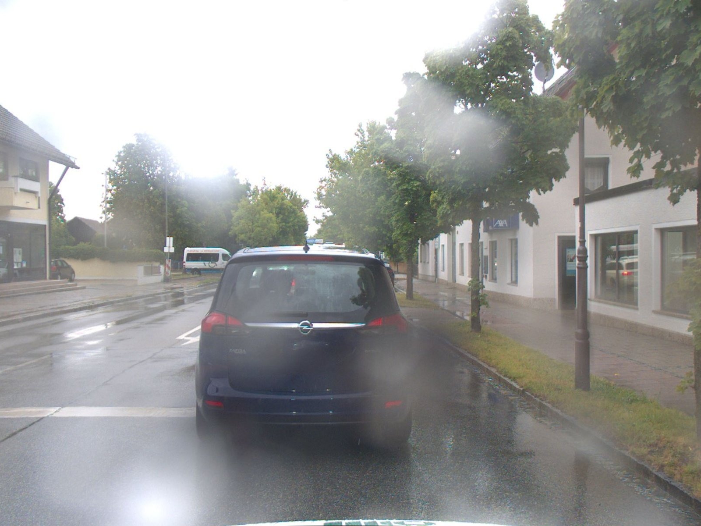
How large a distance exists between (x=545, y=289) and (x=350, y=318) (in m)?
19.0

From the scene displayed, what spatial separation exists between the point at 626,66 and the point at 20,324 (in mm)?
16914

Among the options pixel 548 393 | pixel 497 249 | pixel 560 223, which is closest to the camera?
pixel 548 393

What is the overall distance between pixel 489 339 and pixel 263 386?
878 cm

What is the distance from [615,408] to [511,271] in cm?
2013

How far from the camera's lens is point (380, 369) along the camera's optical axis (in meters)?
5.31

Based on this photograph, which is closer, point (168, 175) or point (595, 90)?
point (595, 90)

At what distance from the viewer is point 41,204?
34.9 m

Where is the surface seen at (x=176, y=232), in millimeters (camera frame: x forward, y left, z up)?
(54010, 13309, 2233)

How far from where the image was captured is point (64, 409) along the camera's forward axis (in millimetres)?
7312

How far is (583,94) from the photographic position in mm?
5847

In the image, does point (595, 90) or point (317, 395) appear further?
point (595, 90)

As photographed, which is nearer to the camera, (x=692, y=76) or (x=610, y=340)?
(x=692, y=76)

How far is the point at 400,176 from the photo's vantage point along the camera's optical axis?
25579 mm

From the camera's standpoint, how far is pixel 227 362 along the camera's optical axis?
17.0 ft

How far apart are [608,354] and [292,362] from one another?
8000mm

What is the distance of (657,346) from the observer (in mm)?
12283

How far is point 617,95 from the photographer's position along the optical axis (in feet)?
18.0

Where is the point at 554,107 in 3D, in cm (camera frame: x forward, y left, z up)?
(1399, -401, 293)

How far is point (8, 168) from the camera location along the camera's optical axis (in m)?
31.5

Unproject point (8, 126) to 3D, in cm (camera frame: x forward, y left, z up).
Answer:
(3231, 1575, 596)

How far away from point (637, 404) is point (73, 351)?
8949 millimetres

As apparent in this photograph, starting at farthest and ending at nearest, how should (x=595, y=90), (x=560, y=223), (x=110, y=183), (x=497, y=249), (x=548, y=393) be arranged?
(x=110, y=183) → (x=497, y=249) → (x=560, y=223) → (x=548, y=393) → (x=595, y=90)
